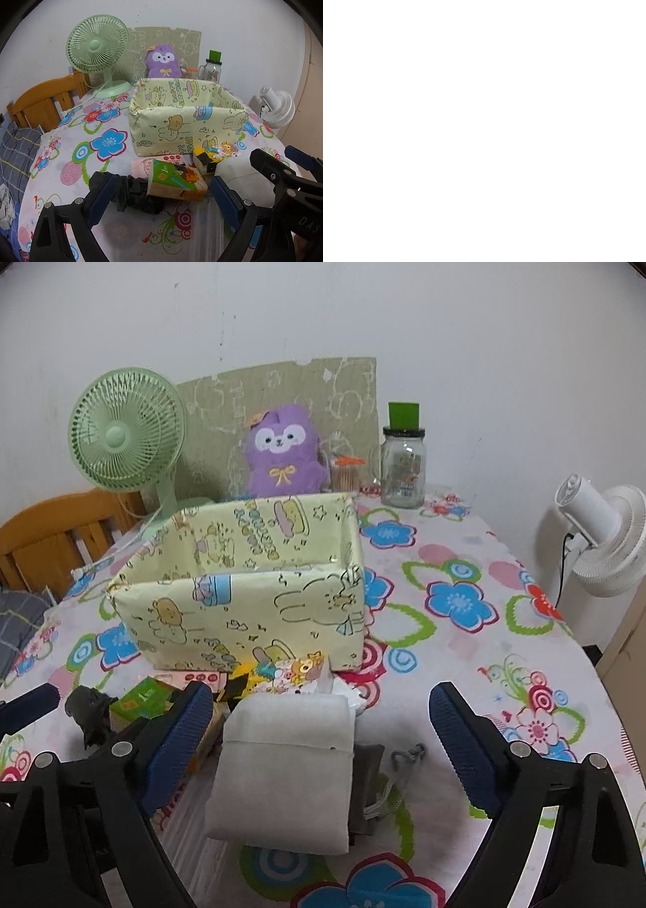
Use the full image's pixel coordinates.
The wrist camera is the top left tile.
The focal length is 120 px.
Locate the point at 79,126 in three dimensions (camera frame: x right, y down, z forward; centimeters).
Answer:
(-23.3, -4.1, 28.8)

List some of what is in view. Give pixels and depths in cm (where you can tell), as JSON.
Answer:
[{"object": "yellow cartoon-print box", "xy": [188, 119], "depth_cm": 16.4}, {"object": "black crumpled cloth", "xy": [133, 196], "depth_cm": 14.1}, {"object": "yellow sticker-covered pack", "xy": [214, 157], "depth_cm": 18.3}, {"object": "green-orange tissue pack", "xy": [178, 183], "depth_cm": 13.7}, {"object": "wooden headboard", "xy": [44, 102]}, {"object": "pink packet", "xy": [141, 167], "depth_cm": 19.5}]

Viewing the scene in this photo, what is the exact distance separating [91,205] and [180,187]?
9.7 cm

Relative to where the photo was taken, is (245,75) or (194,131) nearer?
(194,131)

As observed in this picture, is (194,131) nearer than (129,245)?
No

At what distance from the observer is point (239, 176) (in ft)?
0.42

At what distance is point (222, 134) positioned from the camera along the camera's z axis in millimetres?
197

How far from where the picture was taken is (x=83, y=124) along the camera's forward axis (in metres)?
0.29

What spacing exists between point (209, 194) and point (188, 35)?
0.63 m

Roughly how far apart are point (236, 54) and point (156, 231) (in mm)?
810

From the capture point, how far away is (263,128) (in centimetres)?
30.9

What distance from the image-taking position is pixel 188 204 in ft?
0.52

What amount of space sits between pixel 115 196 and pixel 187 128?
13.6 cm

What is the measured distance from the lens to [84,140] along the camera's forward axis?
248mm

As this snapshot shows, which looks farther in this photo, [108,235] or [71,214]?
[108,235]

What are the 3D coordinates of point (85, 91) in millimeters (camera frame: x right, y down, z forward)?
(-393, -248, 504)

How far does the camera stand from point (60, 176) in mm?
174

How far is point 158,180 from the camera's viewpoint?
132 millimetres
